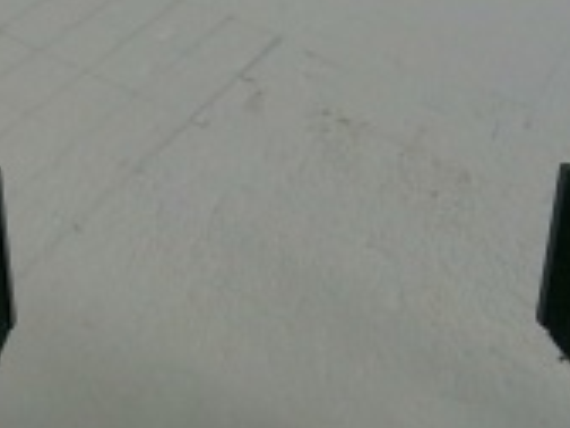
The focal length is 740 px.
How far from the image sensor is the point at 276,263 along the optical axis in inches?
6.67

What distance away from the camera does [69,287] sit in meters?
0.161

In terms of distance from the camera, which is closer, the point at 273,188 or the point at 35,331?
the point at 35,331

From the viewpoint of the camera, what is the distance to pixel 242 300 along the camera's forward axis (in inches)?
6.38

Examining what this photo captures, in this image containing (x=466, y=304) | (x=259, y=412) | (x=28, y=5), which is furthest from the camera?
(x=28, y=5)

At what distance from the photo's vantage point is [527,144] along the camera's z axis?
20.3 centimetres

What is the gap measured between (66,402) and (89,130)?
8.0 cm

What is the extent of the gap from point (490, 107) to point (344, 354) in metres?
0.094

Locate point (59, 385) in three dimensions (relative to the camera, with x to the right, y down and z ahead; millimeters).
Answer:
(-45, 34, 145)

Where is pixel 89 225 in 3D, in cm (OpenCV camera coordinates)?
(-4.7, 0.3, 17.3)

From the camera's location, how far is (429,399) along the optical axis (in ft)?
0.491

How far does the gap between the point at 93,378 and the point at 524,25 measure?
175mm

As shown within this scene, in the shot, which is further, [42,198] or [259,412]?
[42,198]

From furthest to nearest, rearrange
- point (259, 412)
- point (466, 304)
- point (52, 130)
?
point (52, 130) > point (466, 304) > point (259, 412)

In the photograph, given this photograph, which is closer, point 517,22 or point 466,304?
point 466,304

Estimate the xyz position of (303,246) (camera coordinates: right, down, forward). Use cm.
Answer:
(0.4, 0.7, 17.4)

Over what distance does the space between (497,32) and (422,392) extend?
133mm

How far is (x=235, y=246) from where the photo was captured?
0.172m

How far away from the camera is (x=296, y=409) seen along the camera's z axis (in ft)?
0.479

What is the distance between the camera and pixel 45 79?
20.9 cm

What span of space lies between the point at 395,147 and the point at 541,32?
0.076 m

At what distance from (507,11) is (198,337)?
15.8 cm

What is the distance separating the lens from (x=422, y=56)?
227mm
